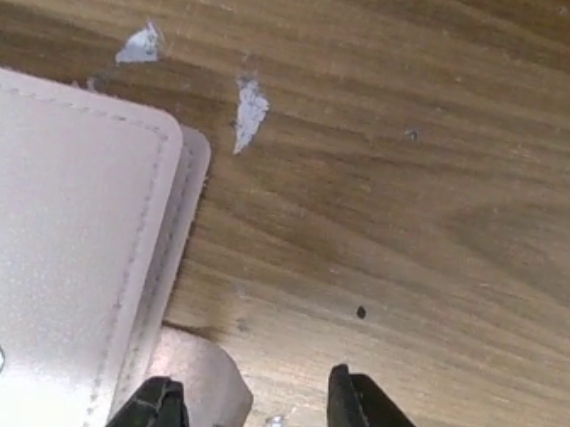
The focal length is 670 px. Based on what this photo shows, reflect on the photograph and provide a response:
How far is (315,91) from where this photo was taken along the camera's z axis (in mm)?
130

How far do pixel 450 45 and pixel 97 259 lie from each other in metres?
0.078

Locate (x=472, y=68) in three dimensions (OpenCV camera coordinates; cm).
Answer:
(3.7, -2.9, 13.1)

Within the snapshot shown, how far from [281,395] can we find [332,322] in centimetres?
1.9

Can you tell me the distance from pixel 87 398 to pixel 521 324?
0.089m

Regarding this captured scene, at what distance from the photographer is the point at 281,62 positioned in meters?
0.128

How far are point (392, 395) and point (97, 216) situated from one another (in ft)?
0.241

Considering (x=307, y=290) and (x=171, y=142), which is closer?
(x=171, y=142)

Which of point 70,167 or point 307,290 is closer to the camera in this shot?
point 70,167

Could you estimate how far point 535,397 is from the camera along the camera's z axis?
0.482 ft

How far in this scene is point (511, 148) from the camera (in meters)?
0.135

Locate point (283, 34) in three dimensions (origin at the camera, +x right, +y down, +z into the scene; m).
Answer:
(0.000, -0.034, 0.127)

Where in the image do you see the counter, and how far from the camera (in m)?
(475, 252), 0.139 m

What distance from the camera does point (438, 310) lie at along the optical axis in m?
0.141

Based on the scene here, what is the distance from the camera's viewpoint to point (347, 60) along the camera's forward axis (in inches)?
5.09

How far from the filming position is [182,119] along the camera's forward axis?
0.129m

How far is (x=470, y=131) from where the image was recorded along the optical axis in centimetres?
13.4
